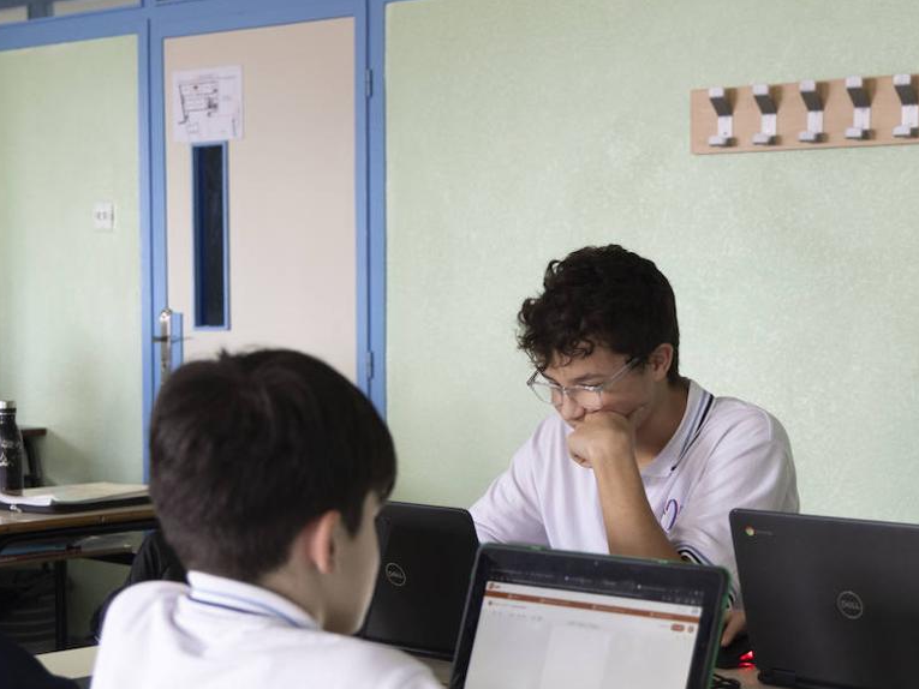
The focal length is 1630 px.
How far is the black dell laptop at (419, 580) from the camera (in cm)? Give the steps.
Edge pixels: (435, 505), (412, 654)
Real size ≈ 22.0 cm
Apparent size = √((435 − 412)² + (654 − 505)²) = 151 px
Depth = focal length × real size / apparent size = 1630 × 22.0 / 151 = 237.5 cm
